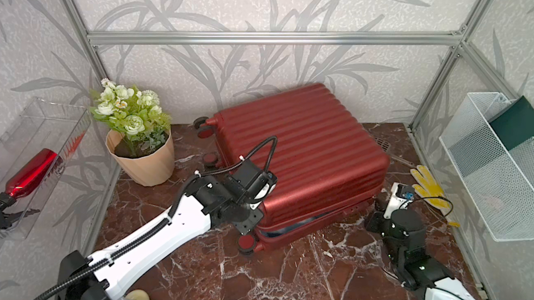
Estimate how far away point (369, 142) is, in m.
0.835
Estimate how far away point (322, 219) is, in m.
0.833
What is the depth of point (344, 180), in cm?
78.2
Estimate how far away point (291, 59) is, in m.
1.052
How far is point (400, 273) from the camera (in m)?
0.617
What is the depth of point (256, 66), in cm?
107.1
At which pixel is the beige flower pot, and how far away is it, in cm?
(147, 160), 91.2 cm
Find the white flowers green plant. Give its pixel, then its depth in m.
(144, 125), 0.870 m
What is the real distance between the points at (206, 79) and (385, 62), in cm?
64.2
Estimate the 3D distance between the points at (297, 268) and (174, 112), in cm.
74.9
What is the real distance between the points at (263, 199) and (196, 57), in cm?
57.7
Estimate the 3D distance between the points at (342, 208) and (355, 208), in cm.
5.0
